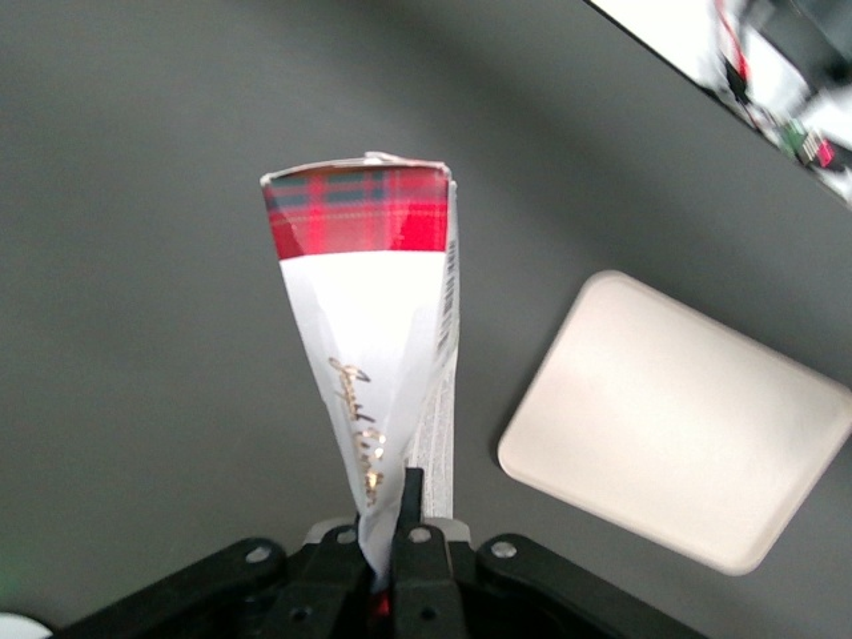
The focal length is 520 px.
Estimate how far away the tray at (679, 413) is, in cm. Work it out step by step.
True size ≈ 27.4 cm
Edges: (628, 529), (730, 328)
Size in the image = √((730 - 628)² + (529 - 328)²) = 225 px
Depth = focal length · true size / size in the image = 520 · 27.4 / 225 = 63.3 cm
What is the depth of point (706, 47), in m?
0.530
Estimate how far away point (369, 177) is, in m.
0.120
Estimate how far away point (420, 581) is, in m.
0.095
